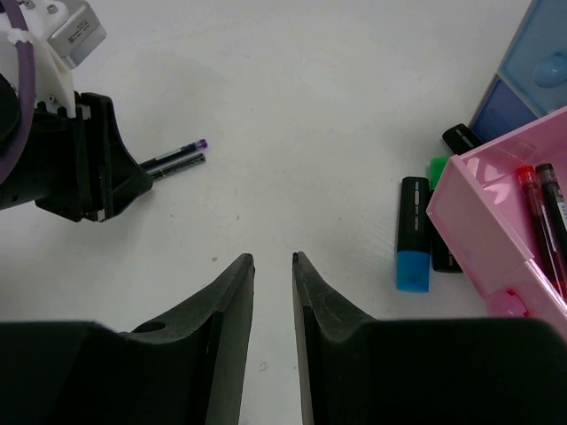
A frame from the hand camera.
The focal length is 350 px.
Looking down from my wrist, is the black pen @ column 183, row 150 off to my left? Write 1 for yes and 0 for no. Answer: 1
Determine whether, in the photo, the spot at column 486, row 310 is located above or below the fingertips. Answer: Below
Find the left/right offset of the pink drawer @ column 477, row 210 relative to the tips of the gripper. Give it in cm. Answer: 9.9 cm right
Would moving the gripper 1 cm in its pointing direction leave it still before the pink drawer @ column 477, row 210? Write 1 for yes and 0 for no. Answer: 1
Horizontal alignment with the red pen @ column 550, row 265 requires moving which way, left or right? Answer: Right
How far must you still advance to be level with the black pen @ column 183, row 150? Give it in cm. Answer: 21.9 cm
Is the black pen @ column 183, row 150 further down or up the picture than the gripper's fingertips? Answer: Up
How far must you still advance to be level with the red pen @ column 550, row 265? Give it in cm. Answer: 2.6 cm
